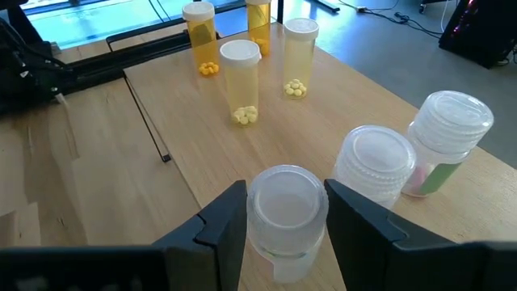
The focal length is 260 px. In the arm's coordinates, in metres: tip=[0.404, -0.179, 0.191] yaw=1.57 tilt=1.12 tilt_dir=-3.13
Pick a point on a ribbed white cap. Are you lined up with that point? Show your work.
Ribbed white cap: at (453, 122)
Where the gripper would land if lowered vertically: (289, 190)
Gap right in the picture ≈ 0.087 m
Gap up in the picture ≈ 0.039 m
Picture right, in the arm's axes = (cos(yaw), sin(yaw)) = (cos(1.57), sin(1.57)) = (0.001, 1.000)
Picture up, in the arm's axes = (-sin(yaw), cos(yaw)) = (-1.000, 0.001)
Move = gap right × picture right + gap up × picture up = 0.087 × (0.001, 1.000) + 0.039 × (-1.000, 0.001) = (-0.039, 0.087) m
Target = tip + move = (0.404, -0.179) + (-0.039, 0.087) = (0.365, -0.092) m
Length of the move = √((-0.039)² + 0.087²) = 0.095 m
Lined up (within 0.02 m)? 0.095 ≥ 0.02, so no
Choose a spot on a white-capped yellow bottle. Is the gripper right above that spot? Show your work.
White-capped yellow bottle: at (300, 27)
Where the gripper would land if lowered vertically: (289, 190)
Gap right in the picture ≈ 0.016 m
Gap up in the picture ≈ 0.134 m
Picture right, in the arm's axes = (cos(yaw), sin(yaw)) = (cos(1.57), sin(1.57)) = (0.001, 1.000)
Picture up, in the arm's axes = (-sin(yaw), cos(yaw)) = (-1.000, 0.001)
Move = gap right × picture right + gap up × picture up = 0.016 × (0.001, 1.000) + 0.134 × (-1.000, 0.001) = (-0.134, 0.016) m
Target = tip + move = (0.404, -0.179) + (-0.134, 0.016) = (0.270, -0.163) m
Length of the move = √((-0.134)² + 0.016²) = 0.135 m
Lined up (within 0.02 m)? 0.135 ≥ 0.02, so no
